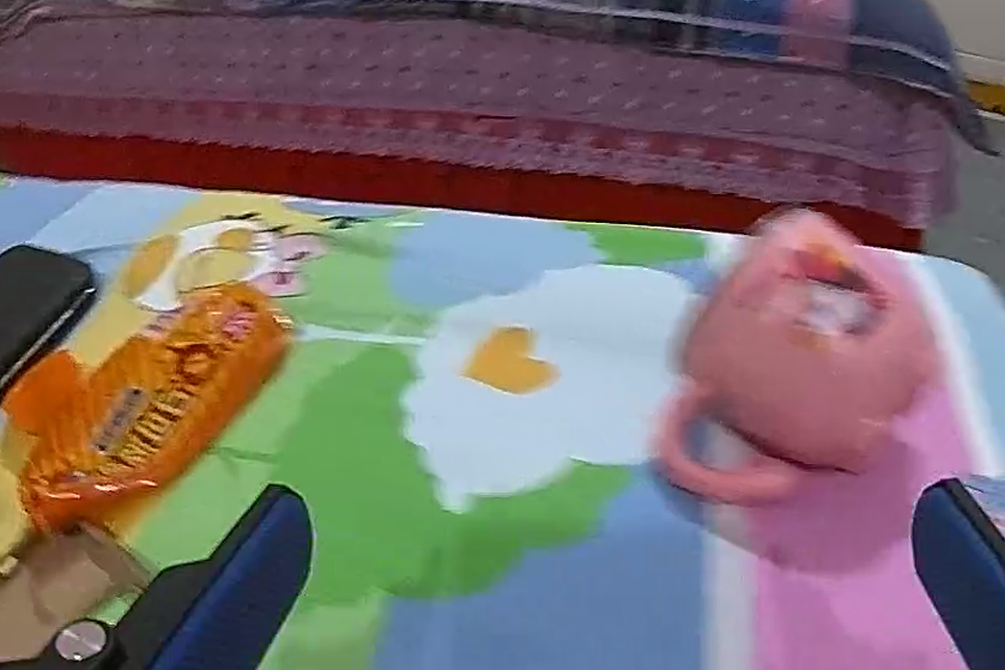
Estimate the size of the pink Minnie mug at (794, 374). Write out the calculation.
Real size ~ 10.3 cm
Edge pixels: (707, 498), (881, 252)
Apparent size = sqrt((881 - 707)**2 + (498 - 252)**2) = 301 px
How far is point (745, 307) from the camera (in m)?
0.232
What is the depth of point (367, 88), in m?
1.009
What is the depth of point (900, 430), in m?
0.268
